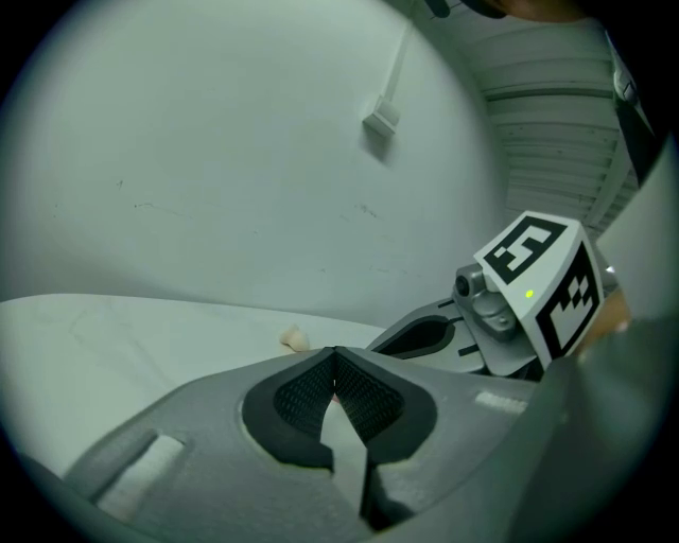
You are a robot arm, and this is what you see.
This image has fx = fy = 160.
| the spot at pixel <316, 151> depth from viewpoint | 31 centimeters |
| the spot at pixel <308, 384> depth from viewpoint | 7 centimeters |
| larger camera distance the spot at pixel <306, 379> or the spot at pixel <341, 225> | the spot at pixel <341, 225> |
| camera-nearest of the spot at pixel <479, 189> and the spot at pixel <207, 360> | the spot at pixel <207, 360> |
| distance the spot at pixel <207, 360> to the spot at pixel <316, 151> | 45 centimeters |
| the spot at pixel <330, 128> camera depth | 30 centimeters |
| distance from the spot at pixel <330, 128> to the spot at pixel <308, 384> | 46 centimeters |
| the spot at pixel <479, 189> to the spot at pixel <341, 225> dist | 104 centimeters |
